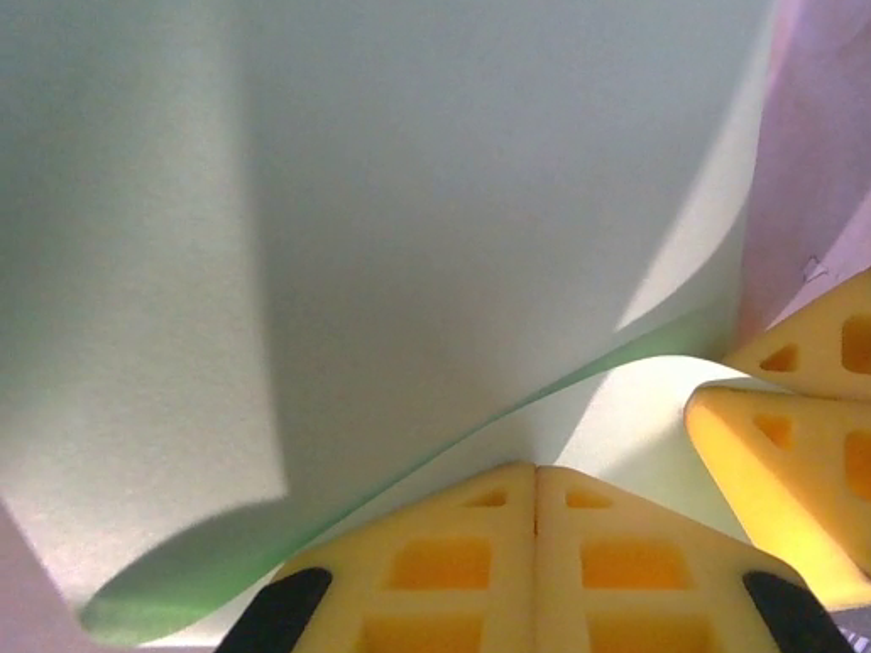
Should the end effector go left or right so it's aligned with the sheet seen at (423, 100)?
left
